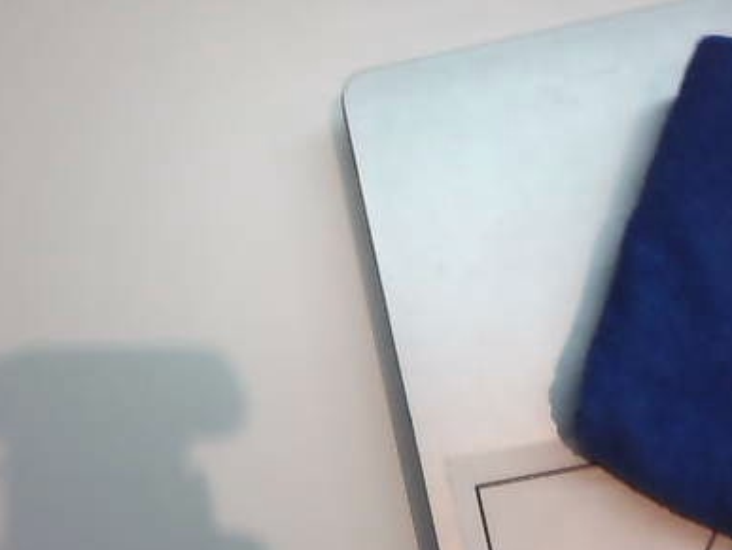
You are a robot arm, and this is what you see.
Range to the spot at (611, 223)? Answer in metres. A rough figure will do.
Around 0.27 metres

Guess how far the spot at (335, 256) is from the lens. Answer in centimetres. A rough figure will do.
Around 29 centimetres

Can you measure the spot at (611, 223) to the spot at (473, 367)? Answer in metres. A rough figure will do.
Around 0.06 metres

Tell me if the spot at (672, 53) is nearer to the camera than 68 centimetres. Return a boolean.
True

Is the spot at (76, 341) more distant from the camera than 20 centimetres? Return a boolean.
True

